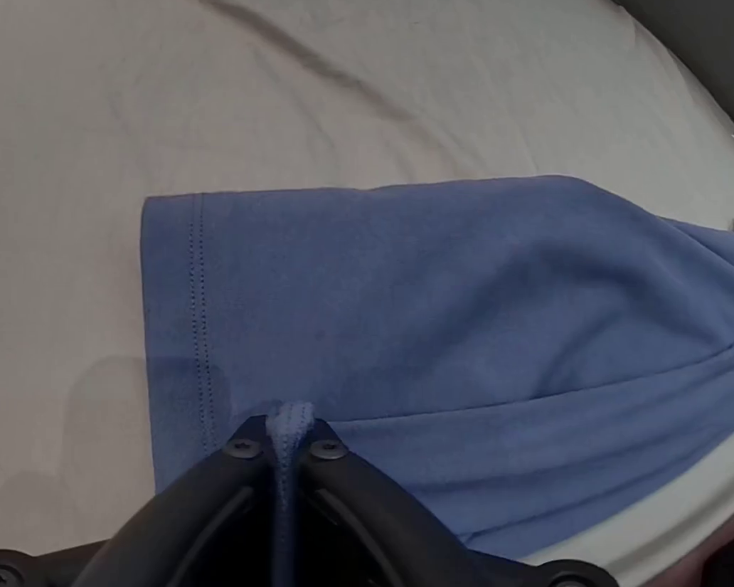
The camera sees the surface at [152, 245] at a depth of 132 millimeters.
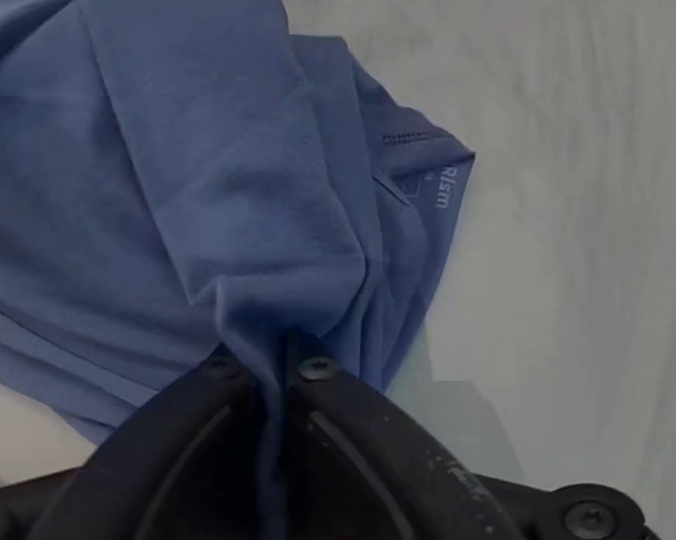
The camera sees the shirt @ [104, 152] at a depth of 127 millimeters.
